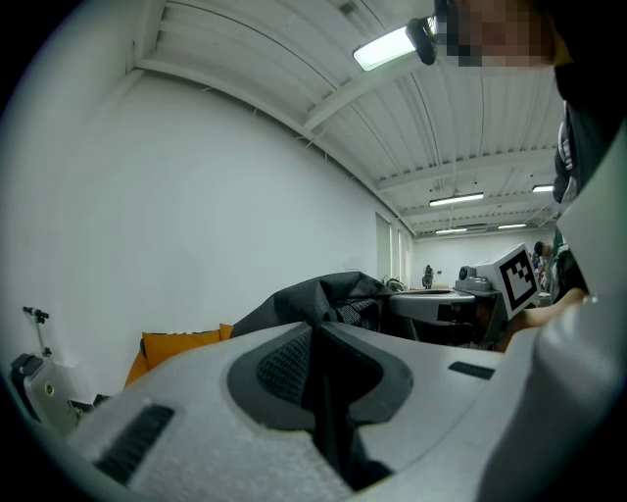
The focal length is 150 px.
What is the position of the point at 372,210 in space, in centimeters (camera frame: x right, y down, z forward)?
(126.0, -82.7, 292.0)

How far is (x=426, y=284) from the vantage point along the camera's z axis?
14.333ft

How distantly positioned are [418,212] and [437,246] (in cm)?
185.8

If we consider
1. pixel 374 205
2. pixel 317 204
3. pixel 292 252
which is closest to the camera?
pixel 292 252

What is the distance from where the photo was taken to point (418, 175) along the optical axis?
2129 mm

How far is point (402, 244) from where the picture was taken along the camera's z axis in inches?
166.00

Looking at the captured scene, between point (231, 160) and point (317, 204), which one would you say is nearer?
point (231, 160)

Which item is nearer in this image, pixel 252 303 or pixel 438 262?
pixel 252 303

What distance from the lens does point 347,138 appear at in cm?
175.9

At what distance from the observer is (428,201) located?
123.48 inches

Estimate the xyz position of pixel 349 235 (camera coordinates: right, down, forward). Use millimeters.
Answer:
(556, -211, 2204)

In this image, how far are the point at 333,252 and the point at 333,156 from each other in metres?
1.362

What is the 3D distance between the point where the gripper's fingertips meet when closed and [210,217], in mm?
1179

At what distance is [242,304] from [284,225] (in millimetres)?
813

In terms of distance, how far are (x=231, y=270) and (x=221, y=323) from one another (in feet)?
1.352

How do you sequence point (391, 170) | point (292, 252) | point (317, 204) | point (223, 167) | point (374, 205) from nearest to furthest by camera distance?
point (223, 167)
point (292, 252)
point (317, 204)
point (391, 170)
point (374, 205)

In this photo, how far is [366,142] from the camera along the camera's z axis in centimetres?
178.0

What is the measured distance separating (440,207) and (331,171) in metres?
3.294

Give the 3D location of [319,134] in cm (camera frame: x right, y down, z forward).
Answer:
(8.6, -138.0, 151.1)

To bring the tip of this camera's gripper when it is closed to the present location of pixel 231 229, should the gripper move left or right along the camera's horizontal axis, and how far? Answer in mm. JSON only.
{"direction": "left", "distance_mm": 641}

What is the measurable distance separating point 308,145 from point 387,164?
1.464 meters

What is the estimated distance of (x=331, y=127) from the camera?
5.216ft

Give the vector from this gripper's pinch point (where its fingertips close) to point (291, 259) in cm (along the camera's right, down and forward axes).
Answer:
(-21.8, 4.2, 133.2)

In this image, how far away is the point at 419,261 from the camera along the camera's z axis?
4662 millimetres

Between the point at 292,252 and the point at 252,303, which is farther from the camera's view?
the point at 292,252

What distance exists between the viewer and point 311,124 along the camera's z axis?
4.437 ft

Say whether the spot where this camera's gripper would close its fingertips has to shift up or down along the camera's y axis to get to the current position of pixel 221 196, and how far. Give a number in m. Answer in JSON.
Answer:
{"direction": "up", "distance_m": 0.471}
